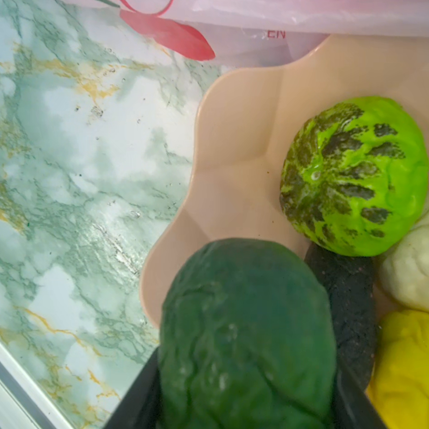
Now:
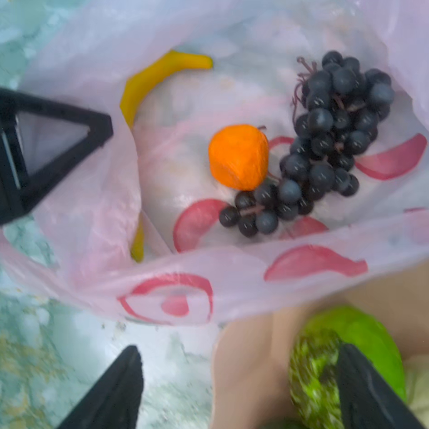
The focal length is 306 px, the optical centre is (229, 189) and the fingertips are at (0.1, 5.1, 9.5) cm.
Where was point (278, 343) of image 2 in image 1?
[280, 135]
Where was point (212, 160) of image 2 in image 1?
out of view
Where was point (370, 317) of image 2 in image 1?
[399, 105]
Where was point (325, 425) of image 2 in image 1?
[320, 206]
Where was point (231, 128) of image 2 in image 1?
out of view
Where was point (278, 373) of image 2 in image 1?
[270, 179]
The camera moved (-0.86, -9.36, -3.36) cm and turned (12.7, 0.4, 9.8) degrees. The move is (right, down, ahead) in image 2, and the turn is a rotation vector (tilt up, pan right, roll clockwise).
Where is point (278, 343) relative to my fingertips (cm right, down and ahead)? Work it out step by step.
Match in image 1: (280, 135)
Lens distortion: small, but non-square pixels can throw off triangulation
Depth ≈ 21.6 cm
Right of the camera ≈ 3.4 cm
Down from the camera ≈ 10.2 cm
Offset = (right, down, depth) - fingertips = (3.4, 10.2, 21.6) - (0.1, 5.1, 9.5) = (3.3, 5.1, 12.1) cm
If I closed now, would that point be between the fingertips? no
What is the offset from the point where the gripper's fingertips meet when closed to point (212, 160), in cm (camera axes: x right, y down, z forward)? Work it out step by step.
Match in image 1: out of view, so can't triangulate
Depth ≈ 24.1 cm
Right of the camera ≈ -1.4 cm
Down from the camera ≈ -2.1 cm
Offset = (right, down, depth) - fingertips = (-1.4, -2.1, 24.1) - (0.1, 5.1, 9.5) = (-1.5, -7.2, 14.6) cm
If I closed now, would that point be between the fingertips? no
